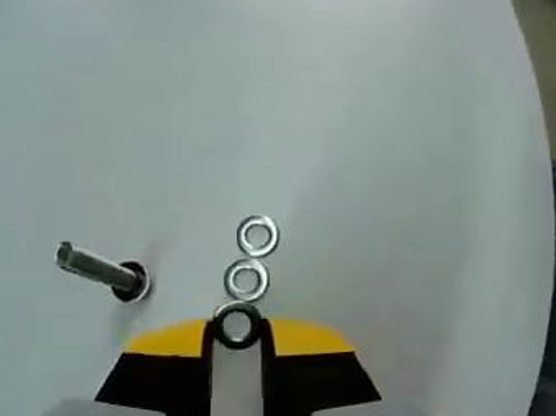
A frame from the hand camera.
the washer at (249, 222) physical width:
0.7 inches
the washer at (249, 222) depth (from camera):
6.3 inches
